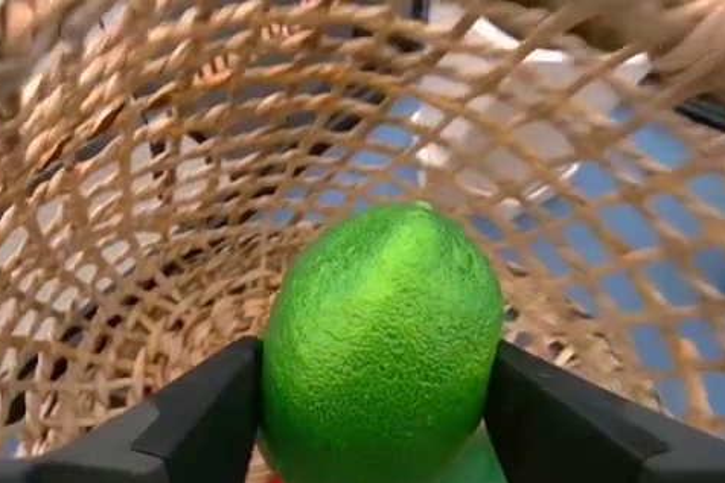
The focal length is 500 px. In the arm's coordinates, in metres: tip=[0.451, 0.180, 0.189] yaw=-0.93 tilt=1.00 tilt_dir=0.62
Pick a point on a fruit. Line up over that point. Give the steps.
Fruit: pixel (288, 381)
Going straight down, the gripper lands at: (368, 365)
Error right in the picture ≈ -0.016 m
Error up in the picture ≈ -0.010 m
Picture right, in the arm's axes = (cos(yaw), sin(yaw)) = (cos(-0.93), sin(-0.93)) = (0.598, -0.802)
Picture up, in the arm's axes = (-sin(yaw), cos(yaw)) = (0.802, 0.598)
Move = error right · picture right + error up · picture up = -0.016 · (0.598, -0.802) + (-0.010) · (0.802, 0.598) = (-0.018, 0.007) m
Goal = tip + move = (0.451, 0.180) + (-0.018, 0.007) = (0.433, 0.187) m
Length of the move = √((-0.018)² + 0.007²) = 0.019 m
Lined up to begin with (within 0.02 m)? 0.019 < 0.02, so yes
